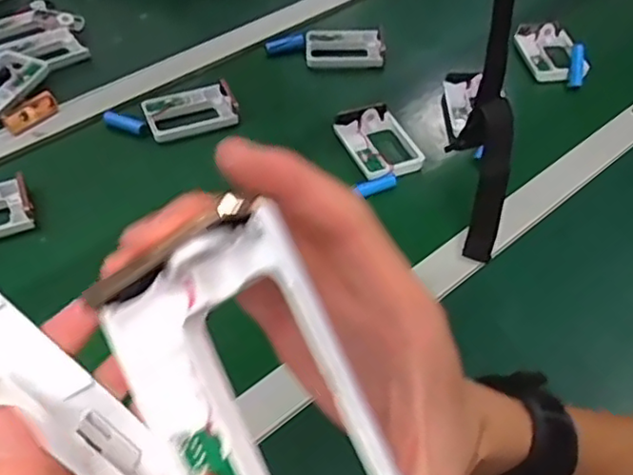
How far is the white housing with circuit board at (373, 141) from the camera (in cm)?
67.7
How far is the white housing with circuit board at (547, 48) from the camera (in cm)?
79.5
